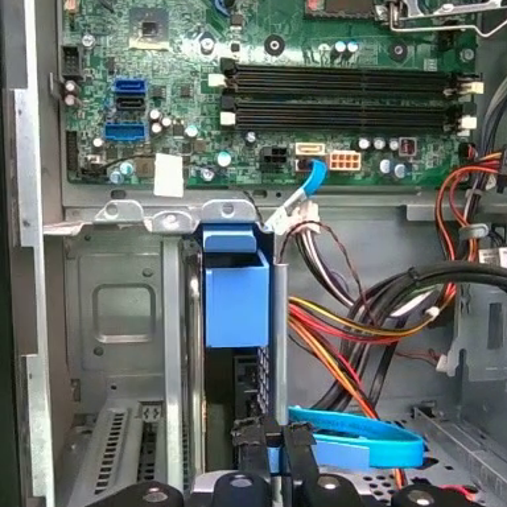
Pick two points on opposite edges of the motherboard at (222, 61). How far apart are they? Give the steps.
Actual span ≈ 24.1 cm
Edge pixels: (61, 61), (474, 61)
Span in pixels = 474 − 61 = 413 px
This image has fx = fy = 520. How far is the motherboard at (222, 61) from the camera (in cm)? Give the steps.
Distance = focal length × actual span ÷ span in pixels = 520 × 24.1 ÷ 413 = 30.3 cm
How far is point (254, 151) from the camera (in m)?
0.30
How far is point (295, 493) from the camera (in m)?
0.12
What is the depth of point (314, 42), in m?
0.30
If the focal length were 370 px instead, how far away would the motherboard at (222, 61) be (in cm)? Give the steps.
Distance = focal length × actual span ÷ span in pixels = 370 × 24.1 ÷ 413 = 21.6 cm
